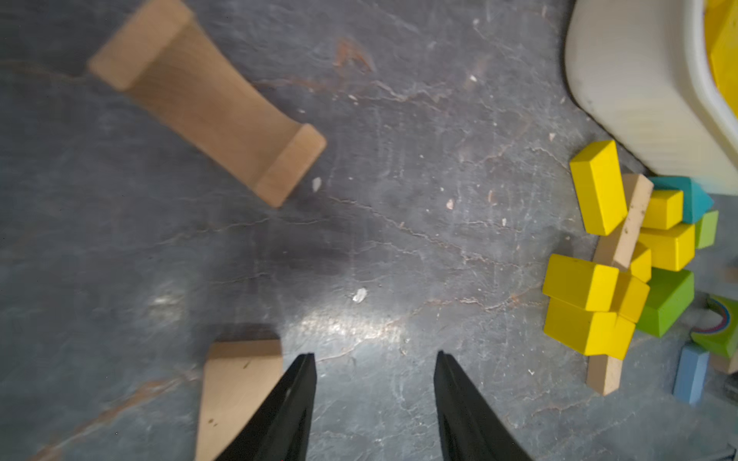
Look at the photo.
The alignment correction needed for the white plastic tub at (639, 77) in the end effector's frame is 0.142 m to the right and 0.092 m up.
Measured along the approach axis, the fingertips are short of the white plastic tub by 0.092 m.
